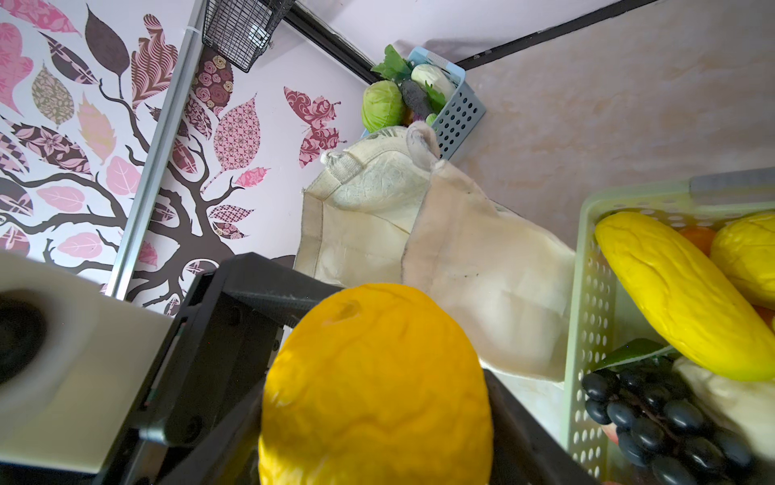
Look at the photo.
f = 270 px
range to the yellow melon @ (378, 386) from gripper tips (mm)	31
